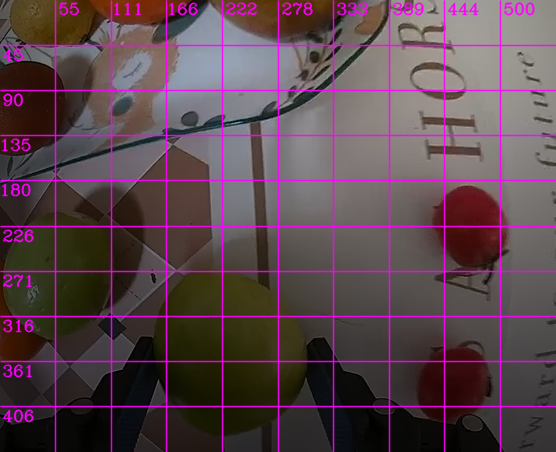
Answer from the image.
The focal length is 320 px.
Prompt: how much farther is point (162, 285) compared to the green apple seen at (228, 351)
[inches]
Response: About 2.2 inches

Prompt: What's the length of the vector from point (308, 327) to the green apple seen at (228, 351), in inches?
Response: About 2.0 inches

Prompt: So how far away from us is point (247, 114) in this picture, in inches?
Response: About 4.3 inches

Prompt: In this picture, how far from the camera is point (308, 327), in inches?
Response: About 5.1 inches

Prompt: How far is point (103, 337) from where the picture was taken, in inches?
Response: About 5.8 inches

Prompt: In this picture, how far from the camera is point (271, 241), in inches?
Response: About 5.3 inches

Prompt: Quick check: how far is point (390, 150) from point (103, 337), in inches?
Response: About 6.8 inches

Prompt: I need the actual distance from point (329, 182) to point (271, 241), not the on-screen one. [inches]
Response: About 1.4 inches

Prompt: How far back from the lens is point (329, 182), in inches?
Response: About 5.1 inches

